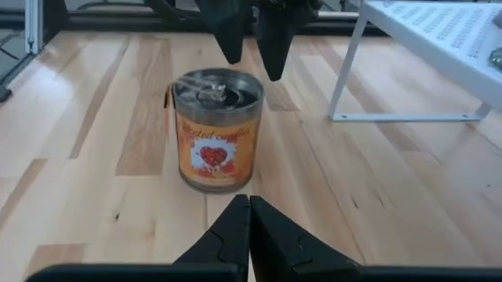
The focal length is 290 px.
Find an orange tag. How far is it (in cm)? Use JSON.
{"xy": [216, 147], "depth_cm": 23.2}
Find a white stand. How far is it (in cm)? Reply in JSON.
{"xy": [446, 31], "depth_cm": 21.7}
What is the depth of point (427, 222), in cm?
25.1
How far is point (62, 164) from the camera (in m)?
0.284
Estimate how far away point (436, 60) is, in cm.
19.4
